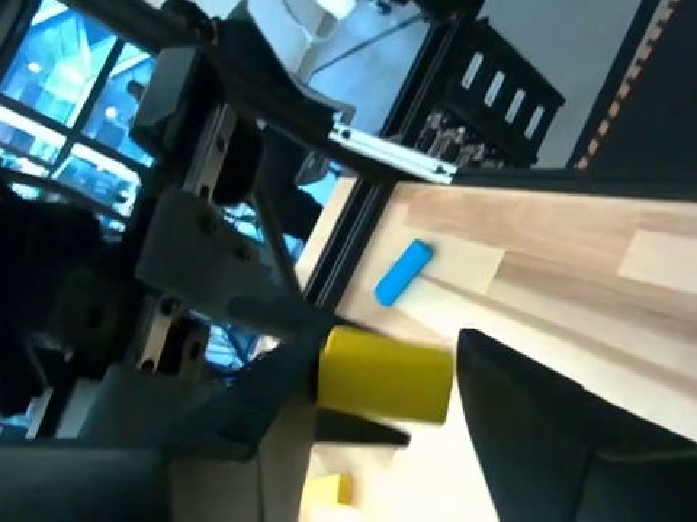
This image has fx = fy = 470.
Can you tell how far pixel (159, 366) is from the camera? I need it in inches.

6.2

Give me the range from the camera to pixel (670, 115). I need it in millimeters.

1204

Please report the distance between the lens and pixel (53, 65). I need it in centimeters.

290.9

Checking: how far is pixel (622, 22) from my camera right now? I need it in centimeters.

145.8

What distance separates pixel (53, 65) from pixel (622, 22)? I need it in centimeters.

309.9

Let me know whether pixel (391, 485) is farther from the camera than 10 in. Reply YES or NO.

YES

